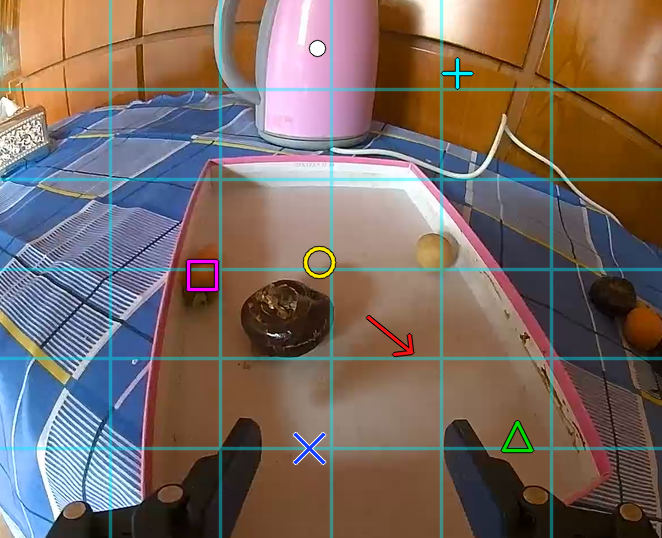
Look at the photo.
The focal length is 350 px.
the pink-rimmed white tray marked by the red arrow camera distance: 17.6 centimetres
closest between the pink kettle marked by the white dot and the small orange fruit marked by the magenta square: the small orange fruit
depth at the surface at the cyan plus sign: 44.4 centimetres
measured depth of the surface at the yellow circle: 22.8 centimetres
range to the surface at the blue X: 13.1 centimetres
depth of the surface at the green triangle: 14.0 centimetres
